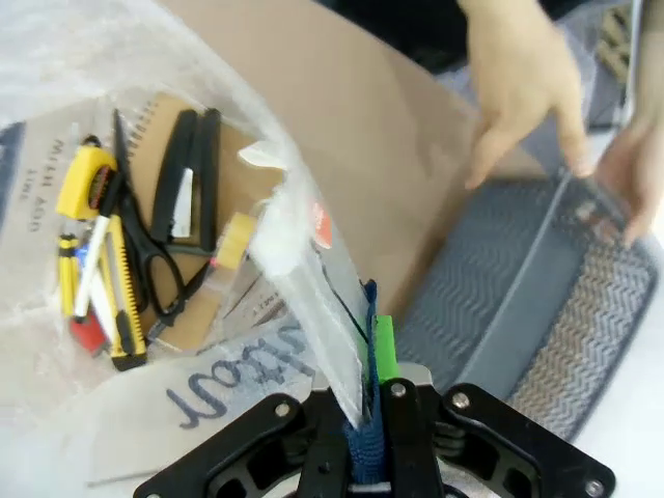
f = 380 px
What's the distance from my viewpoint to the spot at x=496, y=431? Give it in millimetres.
approximately 85 millimetres
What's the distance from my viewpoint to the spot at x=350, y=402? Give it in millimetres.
approximately 96 millimetres
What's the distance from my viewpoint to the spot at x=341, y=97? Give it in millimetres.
approximately 363 millimetres
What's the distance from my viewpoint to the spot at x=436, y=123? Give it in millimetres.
approximately 396 millimetres
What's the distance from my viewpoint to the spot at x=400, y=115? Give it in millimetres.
approximately 383 millimetres
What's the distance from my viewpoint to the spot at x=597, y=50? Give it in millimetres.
approximately 1482 millimetres
